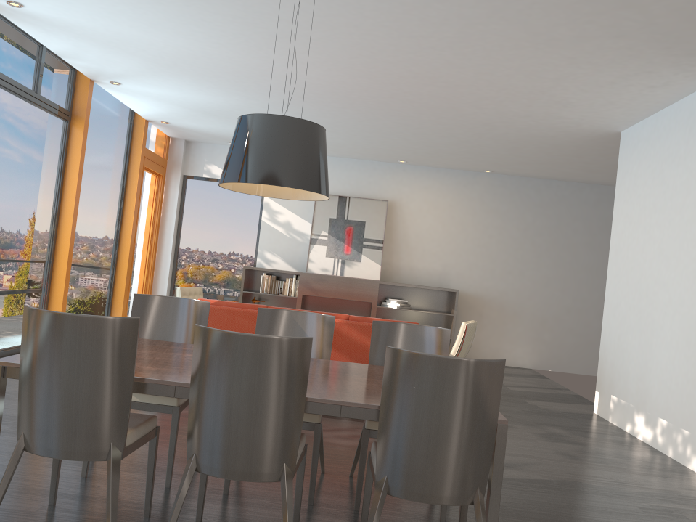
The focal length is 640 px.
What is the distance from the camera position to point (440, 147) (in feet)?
30.0

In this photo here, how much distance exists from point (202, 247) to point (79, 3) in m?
6.03

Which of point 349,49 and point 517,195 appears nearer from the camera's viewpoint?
point 349,49

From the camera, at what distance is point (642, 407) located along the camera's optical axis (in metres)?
6.02

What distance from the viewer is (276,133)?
3033 millimetres

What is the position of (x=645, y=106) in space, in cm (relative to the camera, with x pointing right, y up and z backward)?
(287, 149, -622)

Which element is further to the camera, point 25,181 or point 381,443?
point 25,181

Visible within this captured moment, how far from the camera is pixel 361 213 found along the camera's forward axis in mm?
10571

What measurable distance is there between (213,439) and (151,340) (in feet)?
4.83

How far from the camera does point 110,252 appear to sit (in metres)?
9.15

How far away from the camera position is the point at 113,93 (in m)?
8.00

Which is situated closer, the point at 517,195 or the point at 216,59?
the point at 216,59

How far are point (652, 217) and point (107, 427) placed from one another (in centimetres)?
546

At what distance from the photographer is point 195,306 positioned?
399 cm

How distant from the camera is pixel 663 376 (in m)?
5.69

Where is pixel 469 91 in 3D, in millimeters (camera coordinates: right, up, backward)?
(1200, 1672, -6330)

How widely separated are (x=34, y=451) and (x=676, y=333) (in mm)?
5047

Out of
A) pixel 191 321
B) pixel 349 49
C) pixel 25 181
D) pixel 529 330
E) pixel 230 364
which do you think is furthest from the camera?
pixel 529 330

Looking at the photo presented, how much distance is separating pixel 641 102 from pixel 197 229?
720 cm

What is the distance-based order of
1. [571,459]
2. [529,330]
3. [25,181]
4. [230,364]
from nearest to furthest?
[230,364] < [571,459] < [25,181] < [529,330]

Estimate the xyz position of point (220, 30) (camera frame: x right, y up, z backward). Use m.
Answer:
(-1.08, 1.94, -5.40)

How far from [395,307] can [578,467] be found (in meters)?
5.37

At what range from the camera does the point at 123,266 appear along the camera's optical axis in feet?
30.7
